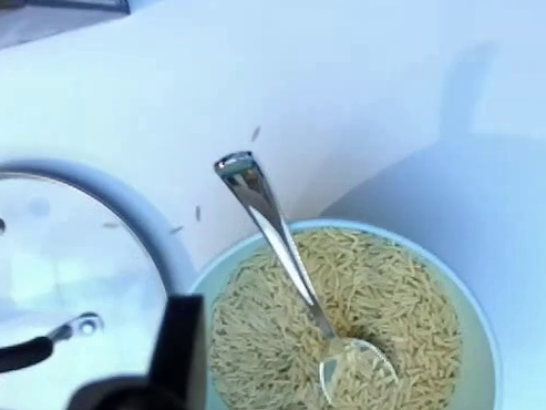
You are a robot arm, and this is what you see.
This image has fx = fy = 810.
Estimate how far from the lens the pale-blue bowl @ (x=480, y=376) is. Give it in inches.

Its depth is about 14.6in.

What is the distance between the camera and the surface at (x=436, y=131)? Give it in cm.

The depth is 40.0cm.

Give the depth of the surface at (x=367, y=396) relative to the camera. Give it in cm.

The surface at (x=367, y=396) sits about 40.4cm away.

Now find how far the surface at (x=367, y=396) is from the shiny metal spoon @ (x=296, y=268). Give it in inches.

Around 3.7in.

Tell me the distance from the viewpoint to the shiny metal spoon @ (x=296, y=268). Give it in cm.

I'd say 35.0cm.

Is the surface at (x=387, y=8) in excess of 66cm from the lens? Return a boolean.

false

